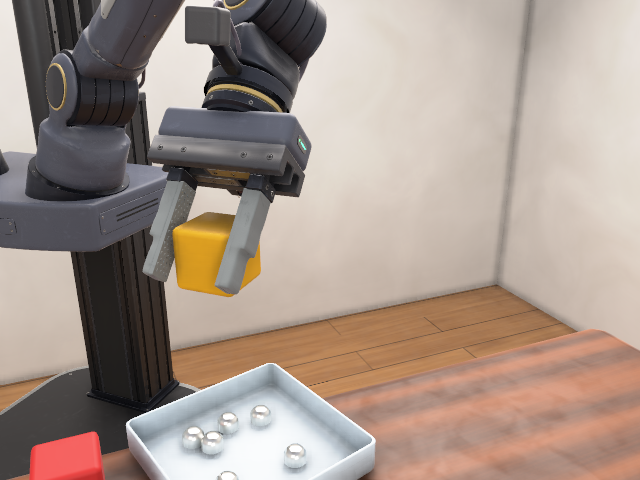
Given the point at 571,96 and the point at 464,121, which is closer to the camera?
the point at 571,96

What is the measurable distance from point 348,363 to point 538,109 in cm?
123.0

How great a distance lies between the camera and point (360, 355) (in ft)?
6.76

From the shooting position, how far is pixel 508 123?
7.770 feet

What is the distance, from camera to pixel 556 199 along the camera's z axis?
87.98 inches

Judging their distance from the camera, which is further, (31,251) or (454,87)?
(454,87)

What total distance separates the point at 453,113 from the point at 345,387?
3.697ft

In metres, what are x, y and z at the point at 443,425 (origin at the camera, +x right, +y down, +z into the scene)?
(0.118, 0.178, 0.554)

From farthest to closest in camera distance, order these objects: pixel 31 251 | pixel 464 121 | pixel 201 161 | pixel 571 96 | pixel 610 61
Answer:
pixel 464 121 → pixel 571 96 → pixel 610 61 → pixel 31 251 → pixel 201 161

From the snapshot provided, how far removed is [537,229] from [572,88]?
0.57m

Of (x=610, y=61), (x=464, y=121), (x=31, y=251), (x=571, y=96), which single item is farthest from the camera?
(x=464, y=121)

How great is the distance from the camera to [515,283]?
2.52 metres

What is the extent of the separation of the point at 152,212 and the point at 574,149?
1.67m

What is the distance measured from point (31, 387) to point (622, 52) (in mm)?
2212

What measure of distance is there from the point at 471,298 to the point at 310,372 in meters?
0.89

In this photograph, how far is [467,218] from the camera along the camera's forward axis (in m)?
2.44

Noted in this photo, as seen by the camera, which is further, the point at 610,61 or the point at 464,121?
the point at 464,121

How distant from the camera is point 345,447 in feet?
1.71

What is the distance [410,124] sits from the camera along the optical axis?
218.5 cm

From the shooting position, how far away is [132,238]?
48.59 inches

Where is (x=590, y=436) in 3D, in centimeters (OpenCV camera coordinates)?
(25.3, 18.3, 53.9)

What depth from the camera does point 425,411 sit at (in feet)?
1.88

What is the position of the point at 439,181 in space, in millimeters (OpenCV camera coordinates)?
(481, -235, 2323)
